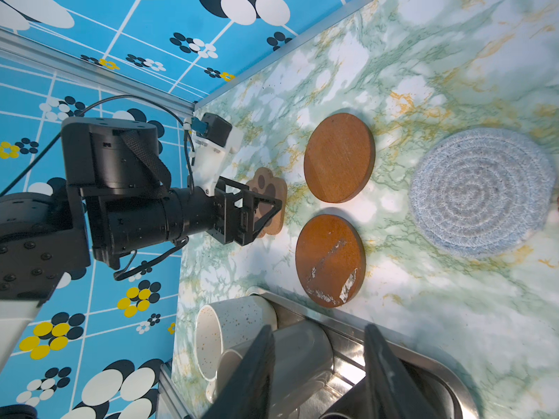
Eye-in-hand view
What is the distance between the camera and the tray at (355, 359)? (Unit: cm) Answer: 27 cm
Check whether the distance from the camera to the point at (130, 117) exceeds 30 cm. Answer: yes
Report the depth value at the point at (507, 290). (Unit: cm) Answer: 16 cm
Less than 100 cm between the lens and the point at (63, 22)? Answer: yes
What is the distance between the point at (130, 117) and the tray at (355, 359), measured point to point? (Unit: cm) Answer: 77 cm
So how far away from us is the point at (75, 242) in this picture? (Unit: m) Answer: 0.24 m
